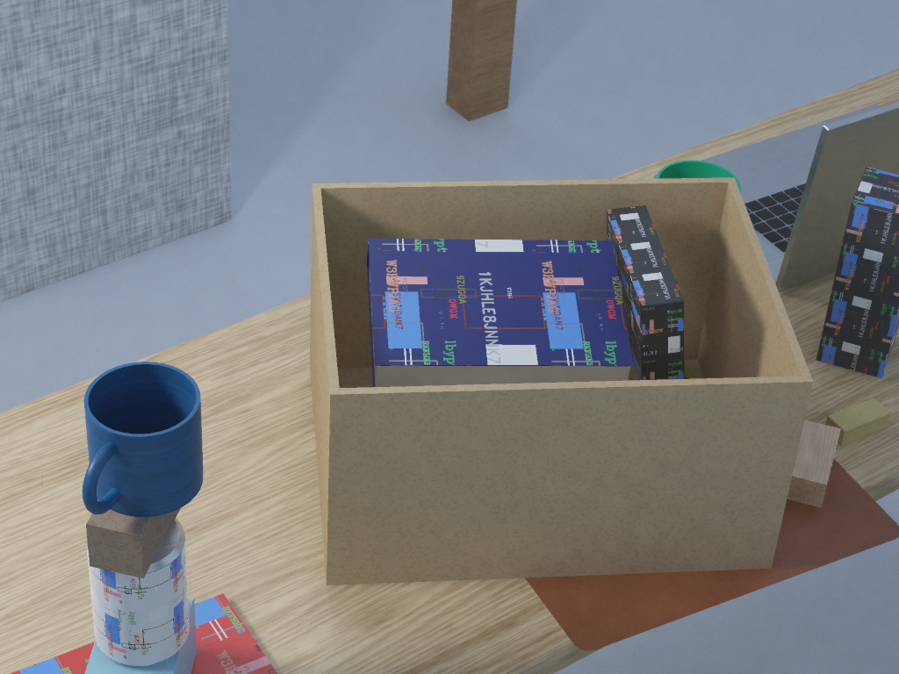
Camera-to-spot at 170,634 range?
=> 1.50 meters
please estimate depth for the box @ 866,281
=> 1.90 meters
How far back from the lens is the can @ 143,606?
=> 1.46 meters
Estimate the real-world distance between the box @ 866,281 and the can @ 143,606.
=> 0.82 meters
Let me check the distance from the book @ 495,312 to the spot at 401,295.
=> 0.08 meters
How far off is the book @ 495,312 from whoever took this picture?
=> 1.69 meters
